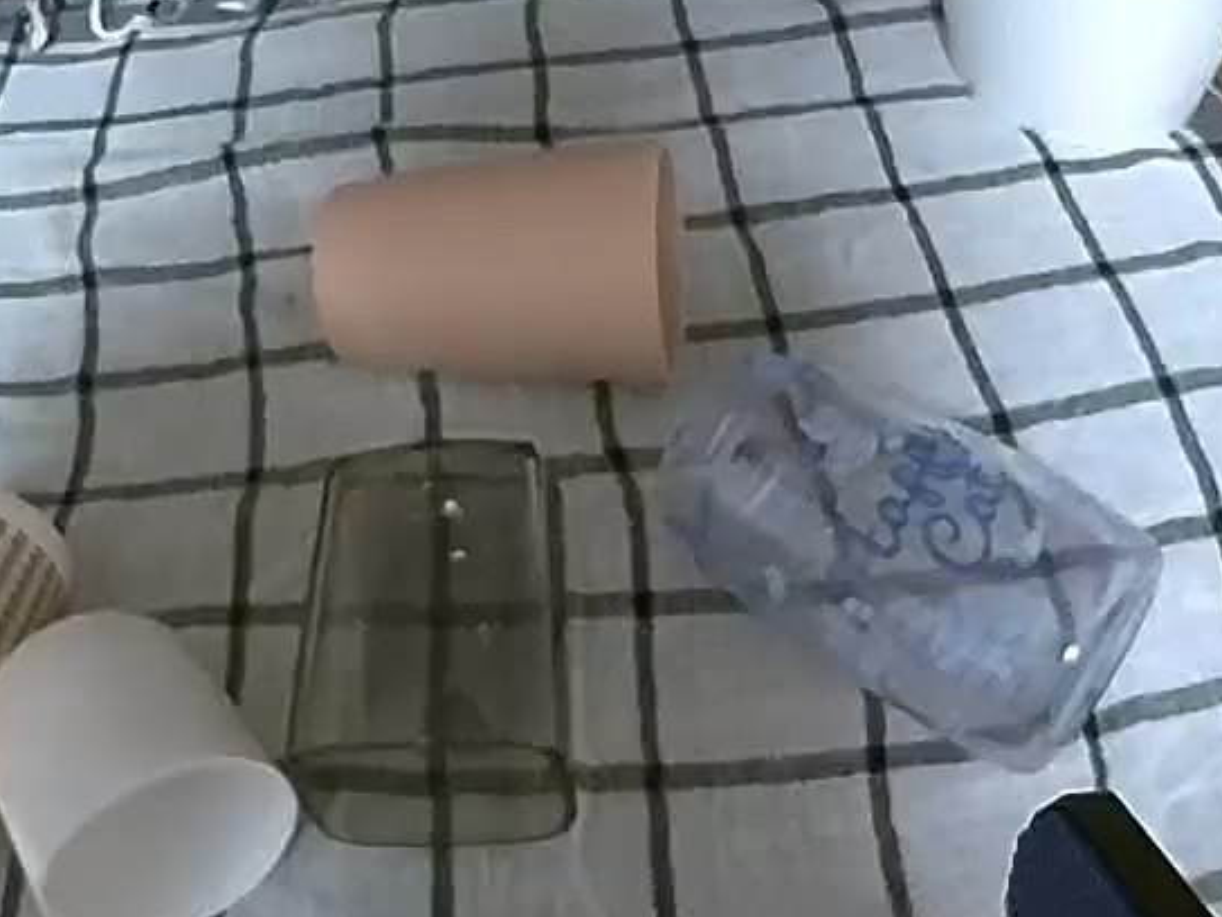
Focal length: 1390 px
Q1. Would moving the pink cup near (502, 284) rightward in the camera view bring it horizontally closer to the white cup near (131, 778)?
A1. No.

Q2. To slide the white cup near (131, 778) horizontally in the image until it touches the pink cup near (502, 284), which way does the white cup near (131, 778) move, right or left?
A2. Right.

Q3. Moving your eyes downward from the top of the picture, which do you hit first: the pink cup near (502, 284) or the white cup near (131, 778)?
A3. The pink cup.

